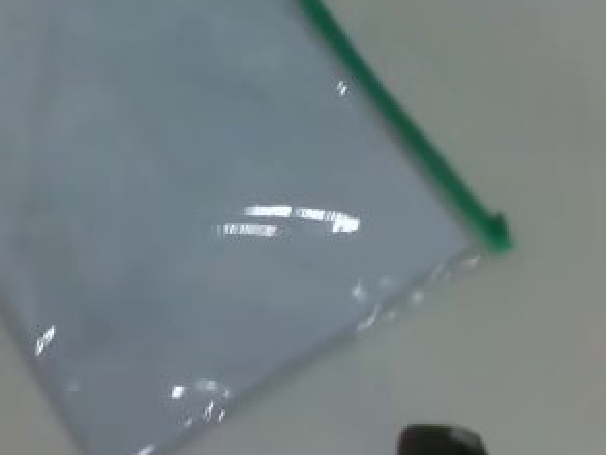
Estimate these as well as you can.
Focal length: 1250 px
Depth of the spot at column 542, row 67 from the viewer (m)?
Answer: 0.678 meters
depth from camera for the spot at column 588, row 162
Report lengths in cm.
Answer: 66.0 centimeters
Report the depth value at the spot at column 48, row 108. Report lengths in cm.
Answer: 66.5 centimeters
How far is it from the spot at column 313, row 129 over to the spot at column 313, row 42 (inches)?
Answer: 2.0 inches
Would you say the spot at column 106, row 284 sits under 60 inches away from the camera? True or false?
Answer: true
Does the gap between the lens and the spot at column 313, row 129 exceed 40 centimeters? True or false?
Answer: true
